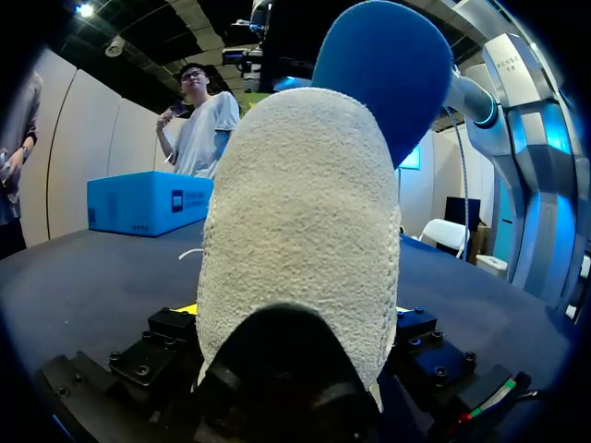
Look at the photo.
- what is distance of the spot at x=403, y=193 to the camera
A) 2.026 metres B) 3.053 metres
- A)
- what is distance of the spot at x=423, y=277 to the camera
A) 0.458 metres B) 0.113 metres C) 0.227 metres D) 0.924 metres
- C)
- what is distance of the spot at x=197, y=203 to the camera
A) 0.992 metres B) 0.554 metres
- B)
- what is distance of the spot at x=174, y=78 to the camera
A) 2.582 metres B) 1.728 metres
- A)
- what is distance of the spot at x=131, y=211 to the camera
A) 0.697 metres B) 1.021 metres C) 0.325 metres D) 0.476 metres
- C)
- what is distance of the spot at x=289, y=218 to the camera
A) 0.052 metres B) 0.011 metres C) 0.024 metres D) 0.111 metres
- A)
